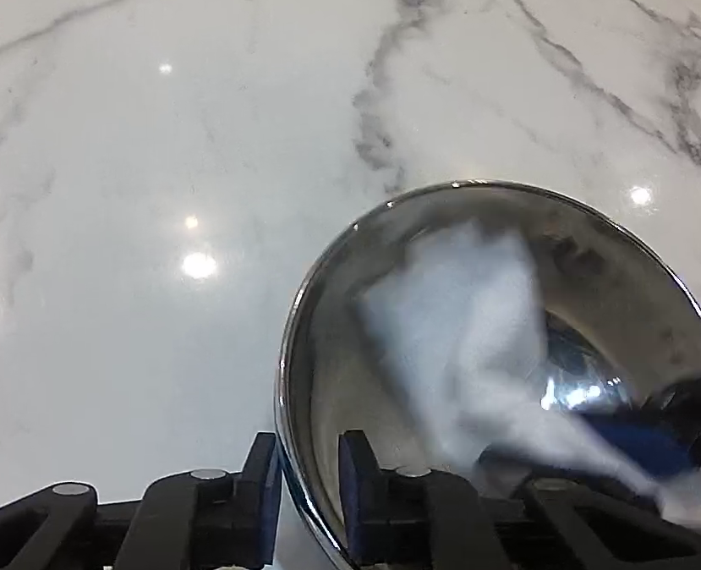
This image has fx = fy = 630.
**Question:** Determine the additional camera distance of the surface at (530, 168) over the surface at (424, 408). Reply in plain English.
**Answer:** By about 4.2 inches.

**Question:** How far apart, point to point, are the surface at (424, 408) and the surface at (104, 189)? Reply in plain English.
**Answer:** Around 6.4 inches.

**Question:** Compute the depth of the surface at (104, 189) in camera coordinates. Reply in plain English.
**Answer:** About 9.9 inches from the camera.

